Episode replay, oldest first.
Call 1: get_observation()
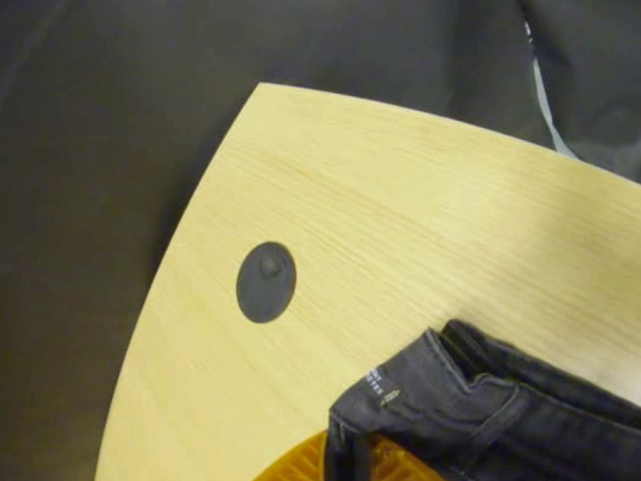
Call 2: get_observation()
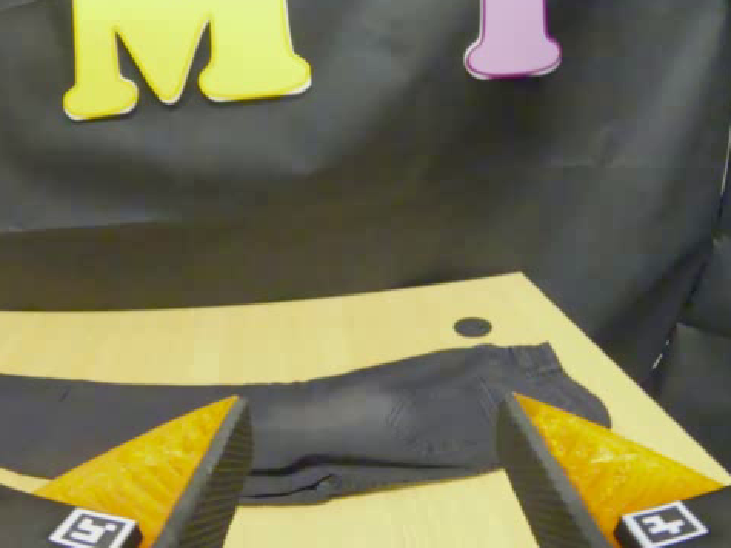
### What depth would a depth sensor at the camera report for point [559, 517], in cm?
8.9 centimeters.

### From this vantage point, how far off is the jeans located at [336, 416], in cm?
49.6 centimeters.

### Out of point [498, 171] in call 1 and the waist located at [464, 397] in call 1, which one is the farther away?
Point [498, 171] in call 1.

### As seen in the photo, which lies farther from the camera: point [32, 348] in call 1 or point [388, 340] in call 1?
Point [32, 348] in call 1.

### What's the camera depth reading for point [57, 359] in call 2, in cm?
59.5 centimeters.

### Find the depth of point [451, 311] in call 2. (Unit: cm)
72.3 centimeters.

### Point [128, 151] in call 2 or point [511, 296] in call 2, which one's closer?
Point [128, 151] in call 2.

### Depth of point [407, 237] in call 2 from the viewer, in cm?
74.0 centimeters.

